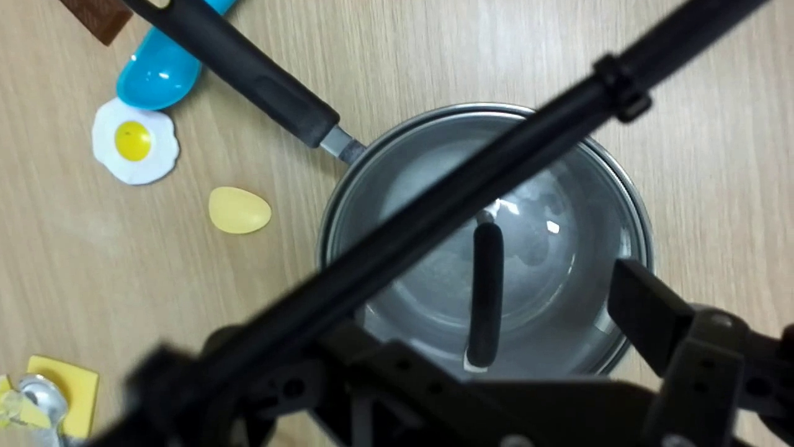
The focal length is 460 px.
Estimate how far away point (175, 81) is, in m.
0.323
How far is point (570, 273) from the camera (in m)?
0.326
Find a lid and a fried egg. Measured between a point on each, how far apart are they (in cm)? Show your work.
Lid: at (533, 267), depth ≈ 33.2 cm
Fried egg: at (133, 142), depth ≈ 34.5 cm
Offset across the image ≈ 31.4 cm
Depth offset = 34.5 - 33.2 = 1.3 cm
Distance = sqrt(offset across the image^2 + depth offset^2) = sqrt(31.4^2 + 1.3^2) = 31.4 cm
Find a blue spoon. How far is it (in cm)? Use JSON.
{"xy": [156, 74], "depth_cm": 32.3}
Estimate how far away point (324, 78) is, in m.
0.329
